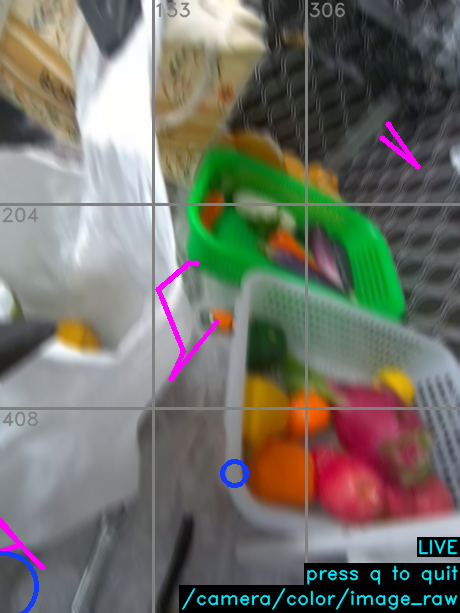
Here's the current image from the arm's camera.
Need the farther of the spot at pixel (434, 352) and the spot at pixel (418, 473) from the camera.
spot at pixel (434, 352)

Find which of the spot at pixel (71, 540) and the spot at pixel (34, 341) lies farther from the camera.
spot at pixel (71, 540)

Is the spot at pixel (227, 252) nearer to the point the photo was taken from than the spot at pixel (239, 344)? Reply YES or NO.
NO

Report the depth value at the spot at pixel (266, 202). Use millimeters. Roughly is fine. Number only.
634

